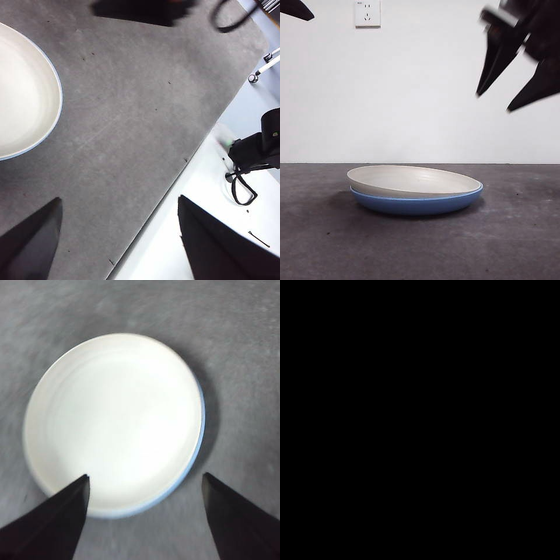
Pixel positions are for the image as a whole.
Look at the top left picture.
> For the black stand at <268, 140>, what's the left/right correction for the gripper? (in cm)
24 cm right.
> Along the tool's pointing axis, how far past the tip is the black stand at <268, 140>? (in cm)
31 cm.
